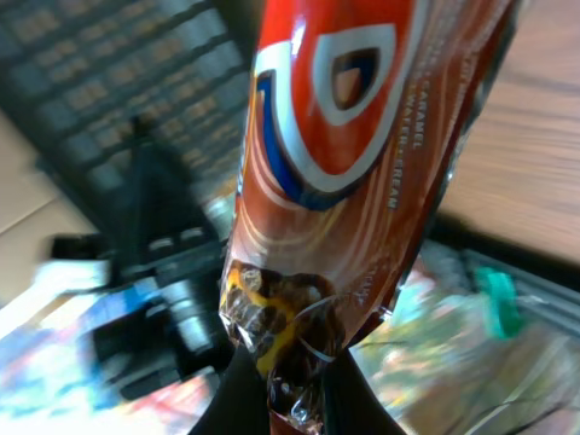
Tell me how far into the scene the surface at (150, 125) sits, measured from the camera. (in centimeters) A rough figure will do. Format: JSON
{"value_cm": 40}

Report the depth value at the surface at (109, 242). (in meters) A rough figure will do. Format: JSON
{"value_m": 0.30}

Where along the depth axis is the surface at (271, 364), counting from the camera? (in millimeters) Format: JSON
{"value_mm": 73}

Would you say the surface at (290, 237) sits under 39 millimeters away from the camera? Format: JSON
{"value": false}

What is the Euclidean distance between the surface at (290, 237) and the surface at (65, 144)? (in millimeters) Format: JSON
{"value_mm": 360}

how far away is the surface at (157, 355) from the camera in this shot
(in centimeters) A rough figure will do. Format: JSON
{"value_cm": 33}

